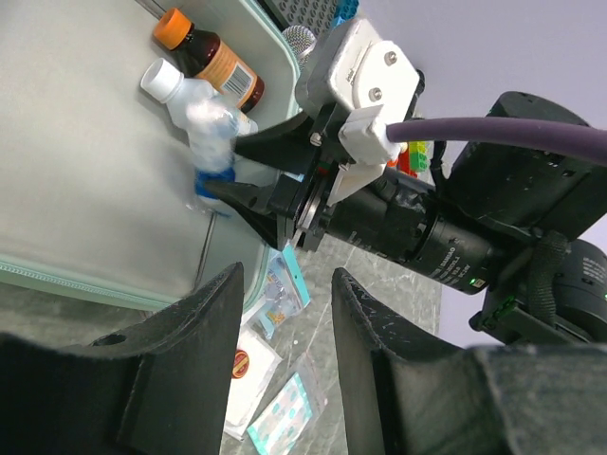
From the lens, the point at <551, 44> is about 63 cm away.
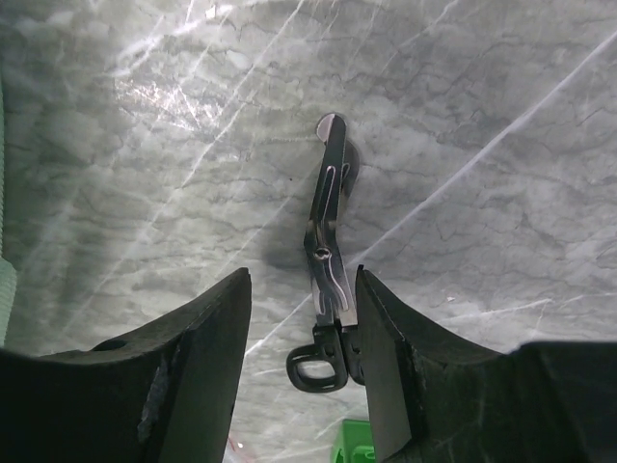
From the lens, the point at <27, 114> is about 13 cm away.
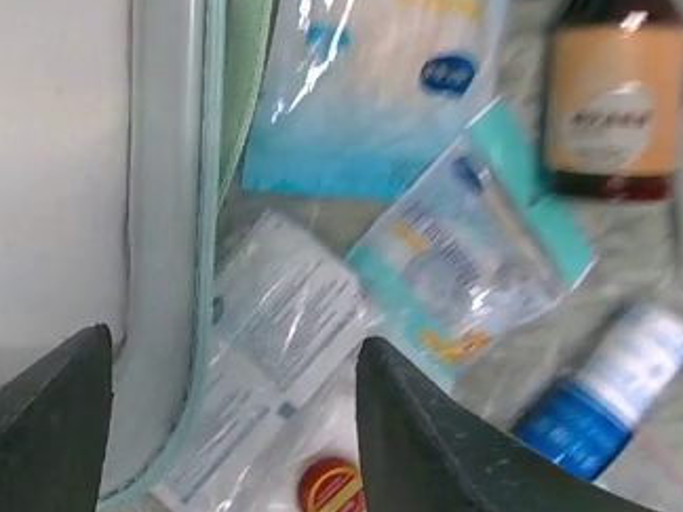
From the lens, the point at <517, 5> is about 31 cm away.
